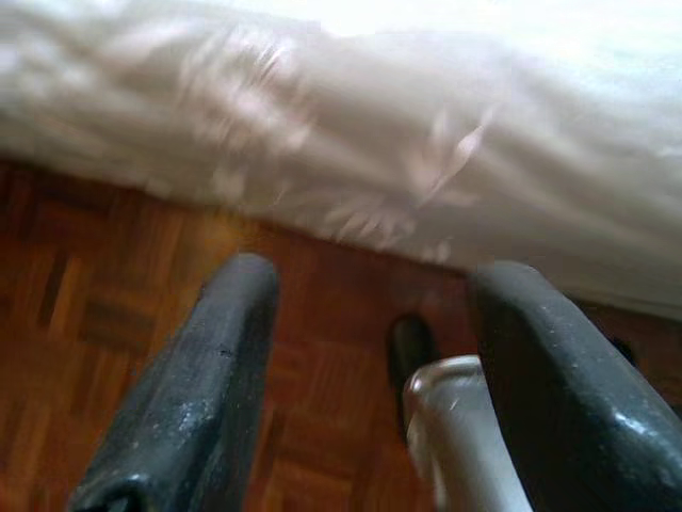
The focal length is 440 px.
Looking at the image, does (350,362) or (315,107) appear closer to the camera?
(315,107)

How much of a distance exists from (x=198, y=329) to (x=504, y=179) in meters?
0.226

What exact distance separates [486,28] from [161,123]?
210 millimetres

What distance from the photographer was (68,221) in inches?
31.12

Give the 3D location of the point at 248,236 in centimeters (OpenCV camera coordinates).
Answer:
(-15.0, -3.3, 70.5)

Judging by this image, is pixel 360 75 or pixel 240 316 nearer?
pixel 240 316

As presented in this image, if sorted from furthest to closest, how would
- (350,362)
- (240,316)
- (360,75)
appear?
(350,362) > (360,75) > (240,316)

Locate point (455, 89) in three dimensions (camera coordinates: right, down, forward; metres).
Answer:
(0.066, -0.095, 0.242)

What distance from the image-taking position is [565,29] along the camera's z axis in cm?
23.3

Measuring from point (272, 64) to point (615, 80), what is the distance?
0.194 meters

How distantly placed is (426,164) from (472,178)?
0.029 m

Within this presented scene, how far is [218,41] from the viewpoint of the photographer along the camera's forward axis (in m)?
0.263

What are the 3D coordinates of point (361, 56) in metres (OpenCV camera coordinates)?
(0.013, -0.117, 0.249)

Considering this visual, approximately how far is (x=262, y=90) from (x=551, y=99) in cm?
16.8

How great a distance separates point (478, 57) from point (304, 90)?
102 millimetres

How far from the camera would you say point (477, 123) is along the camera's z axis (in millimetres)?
243

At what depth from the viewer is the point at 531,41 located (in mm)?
235

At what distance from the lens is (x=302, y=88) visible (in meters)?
0.258

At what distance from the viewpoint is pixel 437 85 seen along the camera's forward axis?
0.798 ft

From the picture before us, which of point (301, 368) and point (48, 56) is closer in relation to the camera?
point (48, 56)

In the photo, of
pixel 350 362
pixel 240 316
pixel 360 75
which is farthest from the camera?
pixel 350 362

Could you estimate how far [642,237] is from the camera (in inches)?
9.87

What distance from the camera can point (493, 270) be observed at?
0.093 meters
